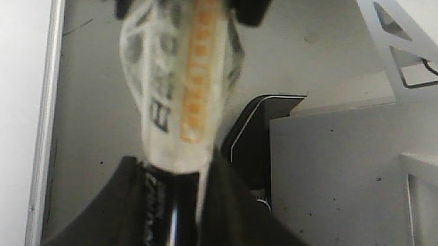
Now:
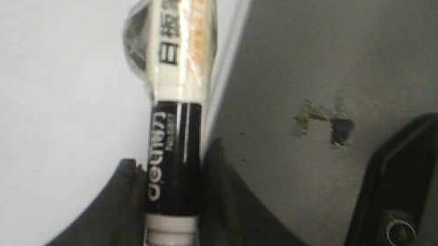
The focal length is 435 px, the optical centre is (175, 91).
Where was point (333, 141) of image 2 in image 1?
hidden
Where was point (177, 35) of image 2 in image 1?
moved
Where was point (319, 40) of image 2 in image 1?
hidden
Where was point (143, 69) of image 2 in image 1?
moved
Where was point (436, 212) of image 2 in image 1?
[281, 184]
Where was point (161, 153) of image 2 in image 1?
moved
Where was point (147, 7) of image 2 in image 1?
moved
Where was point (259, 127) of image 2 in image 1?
[117, 149]
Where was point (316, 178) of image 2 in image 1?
hidden
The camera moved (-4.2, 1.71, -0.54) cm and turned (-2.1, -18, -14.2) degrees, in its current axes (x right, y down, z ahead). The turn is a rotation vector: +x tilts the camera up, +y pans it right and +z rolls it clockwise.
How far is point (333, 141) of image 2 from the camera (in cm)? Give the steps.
In image 1: hidden, so can't triangulate
Depth by eye ≈ 101.4 cm
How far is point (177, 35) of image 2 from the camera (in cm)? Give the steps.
In image 1: it moved, so can't triangulate
Depth by eye ≈ 11.5 cm
